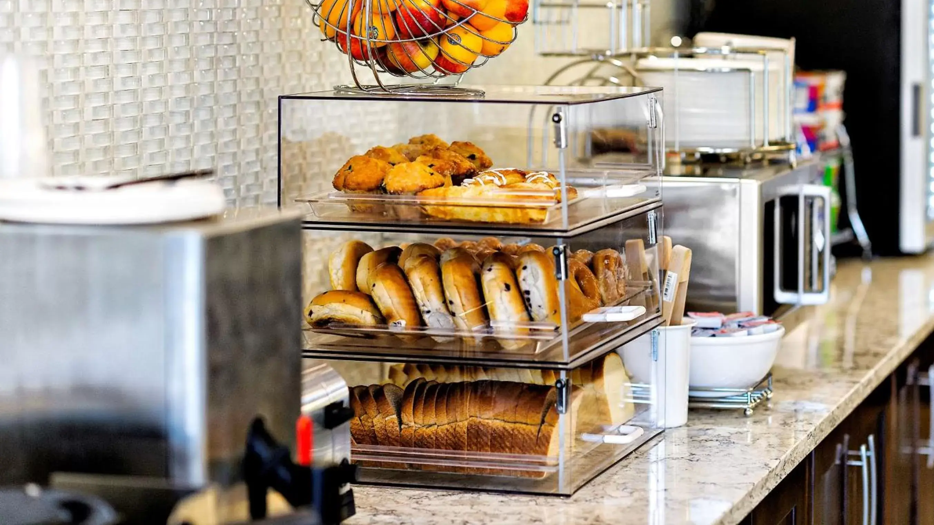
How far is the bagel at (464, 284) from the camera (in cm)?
274.7
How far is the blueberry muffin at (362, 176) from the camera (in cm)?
280.0
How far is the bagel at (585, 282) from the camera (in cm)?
274.9
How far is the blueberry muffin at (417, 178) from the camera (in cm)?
276.1
